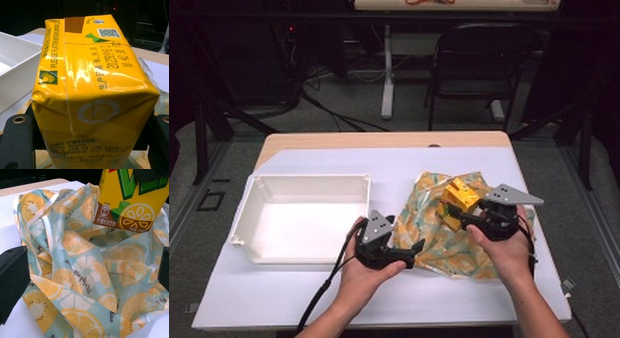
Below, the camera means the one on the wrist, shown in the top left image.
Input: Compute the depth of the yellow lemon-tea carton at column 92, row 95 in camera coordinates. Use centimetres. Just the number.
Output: 5.6
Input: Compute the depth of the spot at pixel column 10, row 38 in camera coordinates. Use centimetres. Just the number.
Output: 38.1
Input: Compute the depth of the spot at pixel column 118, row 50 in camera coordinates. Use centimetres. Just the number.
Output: 7.2
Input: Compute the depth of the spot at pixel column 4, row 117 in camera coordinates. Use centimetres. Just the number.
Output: 27.9
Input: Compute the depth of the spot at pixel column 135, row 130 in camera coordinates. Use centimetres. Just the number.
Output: 7.2
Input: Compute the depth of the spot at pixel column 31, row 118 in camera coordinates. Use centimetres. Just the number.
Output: 7.5
